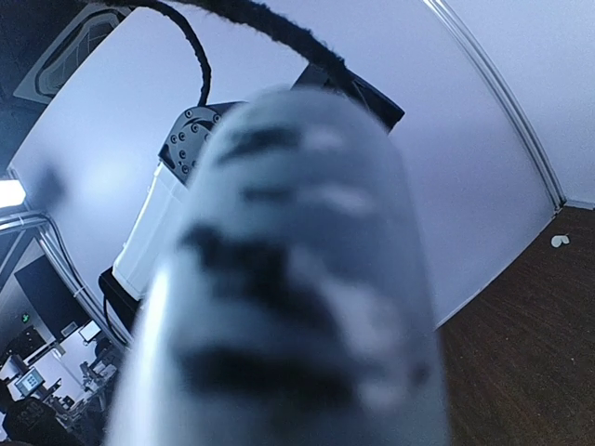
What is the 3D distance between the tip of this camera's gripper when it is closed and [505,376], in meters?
0.436

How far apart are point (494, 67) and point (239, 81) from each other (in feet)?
1.725

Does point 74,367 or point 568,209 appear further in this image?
point 74,367

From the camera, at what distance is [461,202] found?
58.9 cm

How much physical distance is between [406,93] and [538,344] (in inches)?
19.76

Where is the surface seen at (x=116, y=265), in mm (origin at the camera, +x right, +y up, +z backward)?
(-209, -50, -311)

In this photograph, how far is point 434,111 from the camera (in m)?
0.563

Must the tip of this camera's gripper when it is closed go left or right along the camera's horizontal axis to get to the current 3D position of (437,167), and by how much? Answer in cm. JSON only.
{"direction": "right", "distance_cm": 26.6}

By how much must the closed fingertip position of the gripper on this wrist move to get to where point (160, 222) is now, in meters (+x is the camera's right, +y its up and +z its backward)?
(-0.132, 0.053, -0.178)

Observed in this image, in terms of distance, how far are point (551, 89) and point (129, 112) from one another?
0.818 meters

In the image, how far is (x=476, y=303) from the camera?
21.40 inches

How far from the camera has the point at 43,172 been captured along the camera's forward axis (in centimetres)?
55.5

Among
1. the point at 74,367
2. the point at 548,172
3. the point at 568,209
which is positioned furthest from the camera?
the point at 74,367

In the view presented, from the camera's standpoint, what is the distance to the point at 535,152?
55.8 centimetres

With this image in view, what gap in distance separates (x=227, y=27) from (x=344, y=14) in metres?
0.232

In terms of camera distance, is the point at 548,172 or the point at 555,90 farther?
the point at 548,172

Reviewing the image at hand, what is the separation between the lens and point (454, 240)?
600 mm

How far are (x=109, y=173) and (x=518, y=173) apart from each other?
87.6cm

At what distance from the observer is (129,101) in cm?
53.9

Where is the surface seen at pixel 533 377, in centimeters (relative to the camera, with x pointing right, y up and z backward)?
(32.1, -21.8, -31.8)

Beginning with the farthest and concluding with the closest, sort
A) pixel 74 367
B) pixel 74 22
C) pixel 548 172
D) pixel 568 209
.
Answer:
1. pixel 74 367
2. pixel 74 22
3. pixel 548 172
4. pixel 568 209

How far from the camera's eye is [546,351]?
13.11 inches

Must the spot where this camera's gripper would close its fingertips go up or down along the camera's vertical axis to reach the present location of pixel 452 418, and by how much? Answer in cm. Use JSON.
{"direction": "down", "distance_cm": 23.8}

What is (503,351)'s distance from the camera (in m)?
0.398

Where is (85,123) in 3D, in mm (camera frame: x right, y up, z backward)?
(-462, 208, -542)

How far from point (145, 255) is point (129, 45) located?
1.647ft

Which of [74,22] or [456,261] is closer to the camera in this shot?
[456,261]
